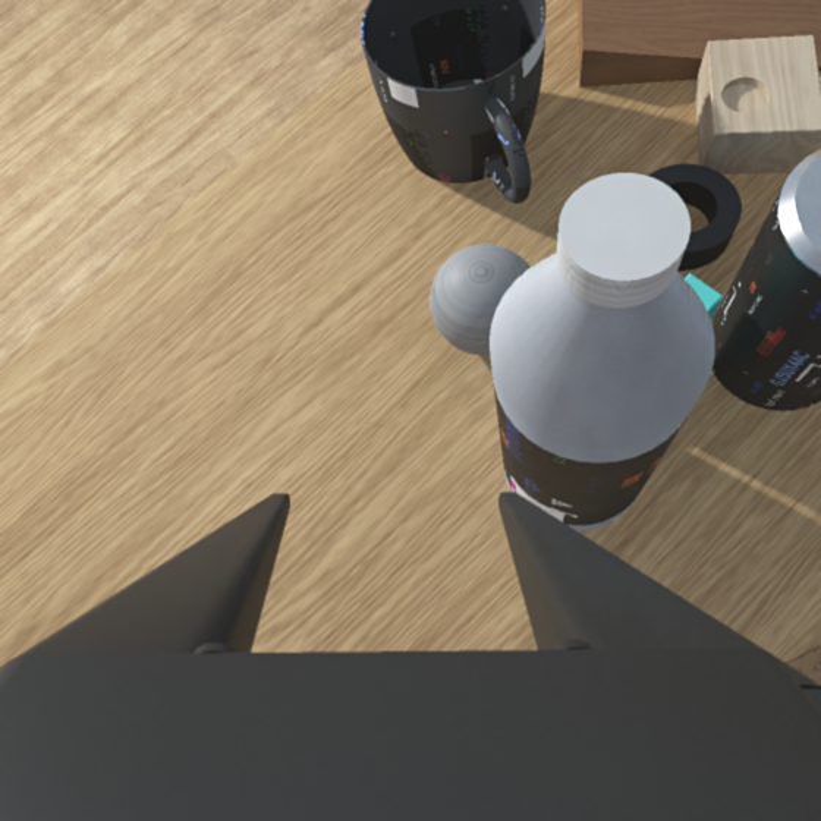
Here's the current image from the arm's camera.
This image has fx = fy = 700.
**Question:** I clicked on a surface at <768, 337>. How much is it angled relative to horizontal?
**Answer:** 90 degrees

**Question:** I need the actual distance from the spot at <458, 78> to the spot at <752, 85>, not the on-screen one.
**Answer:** 173 millimetres

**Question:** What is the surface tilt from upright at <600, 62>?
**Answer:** 0 degrees

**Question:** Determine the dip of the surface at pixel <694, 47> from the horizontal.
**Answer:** 10 degrees

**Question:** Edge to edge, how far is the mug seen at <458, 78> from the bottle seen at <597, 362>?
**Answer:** 99 millimetres

